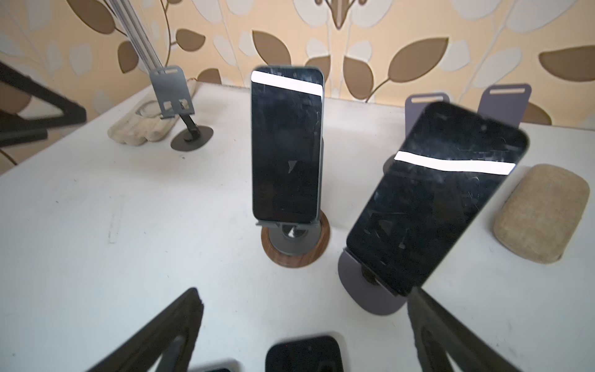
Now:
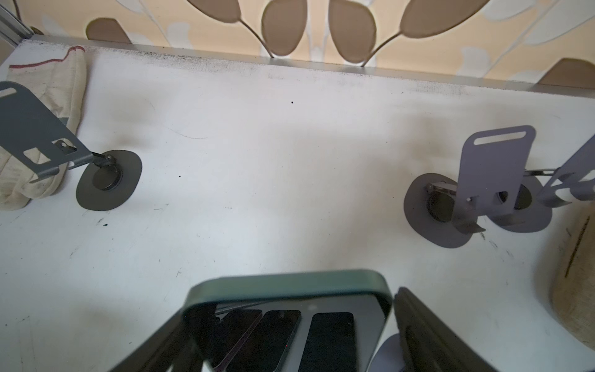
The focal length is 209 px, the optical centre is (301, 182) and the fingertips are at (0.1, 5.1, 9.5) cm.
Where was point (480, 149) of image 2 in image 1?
[415, 105]
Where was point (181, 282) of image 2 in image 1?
[221, 190]
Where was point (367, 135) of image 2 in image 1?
[362, 131]
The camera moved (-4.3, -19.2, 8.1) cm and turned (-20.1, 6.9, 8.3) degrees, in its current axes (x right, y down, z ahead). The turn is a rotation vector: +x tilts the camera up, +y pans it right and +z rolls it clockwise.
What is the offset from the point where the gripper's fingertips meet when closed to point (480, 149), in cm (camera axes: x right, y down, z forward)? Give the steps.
Match in image 1: (415, 105)
Lens distortion: small
Corrected for the turn = (415, 105) rotated by (20.1, -6.9, -8.3) degrees = (387, -5)
Shift in y = -5 - 149 = -154 px
Pixels from centre = -5 - 182 = -187 px
Depth = (focal length × move down - pixels from centre × move ahead) / shift = (209 × (-19.2) - (-187) × 8.1) / (-154) = (-4012.8 - (-1514.7)) / (-154) = -2498.1 / (-154) = 16.2 cm
Right of the camera ≈ 13.8 cm
Down from the camera ≈ -2.4 cm
Offset = (right, down, depth) - fingertips = (13.8, -2.4, 16.2) - (0.1, 5.1, 9.5) = (13.7, -7.5, 6.7) cm
Would the fingertips close on that exact spot? no
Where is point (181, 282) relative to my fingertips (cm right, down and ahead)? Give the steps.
Match in image 1: (221, 190)
Lens distortion: small
Corrected for the turn = (221, 190) rotated by (20.1, -6.9, -8.3) degrees = (183, 128)
Shift in y = 128 - 282 = -154 px
Pixels from centre = 128 - 182 = -54 px
Depth = (focal length × move down - pixels from centre × move ahead) / shift = (209 × (-19.2) - (-54) × 8.1) / (-154) = (-4012.8 - (-437.4)) / (-154) = -3575.4 / (-154) = 23.2 cm
Right of the camera ≈ -13.5 cm
Down from the camera ≈ 10.4 cm
Offset = (right, down, depth) - fingertips = (-13.5, 10.4, 23.2) - (0.1, 5.1, 9.5) = (-13.6, 5.3, 13.7) cm
Would the fingertips close on that exact spot? no
